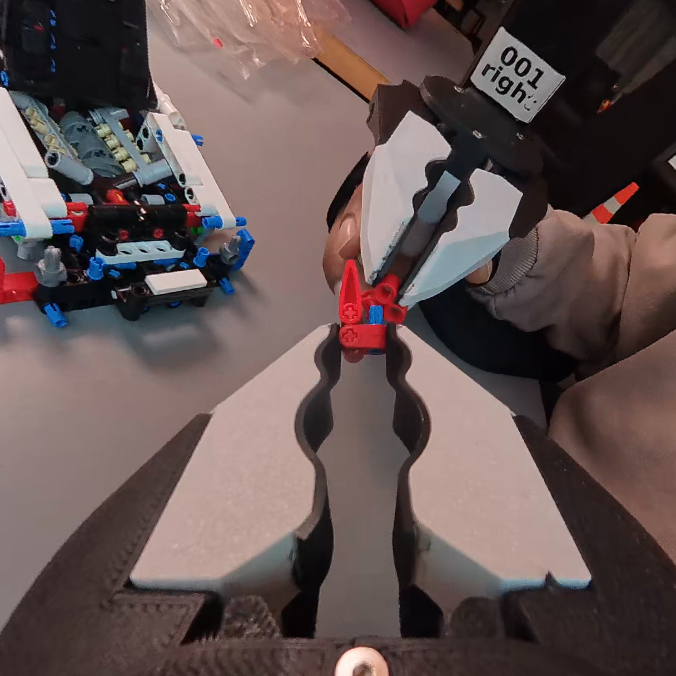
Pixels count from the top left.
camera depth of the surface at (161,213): 8 in
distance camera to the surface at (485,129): 9 in
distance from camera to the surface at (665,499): 9 in
